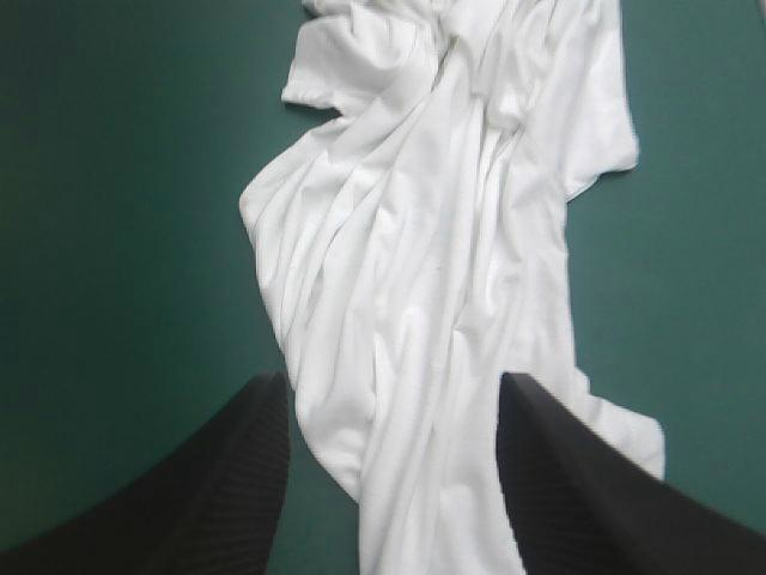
The T-shirt near (443, 240): how far in front of the fingers, along the direction the hand points in meters? Format: JSON
Answer: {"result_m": 0.273}
Which direction, left or right, aligns the end effector with the T-shirt near (443, 240)? Format: JSON
Answer: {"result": "right"}
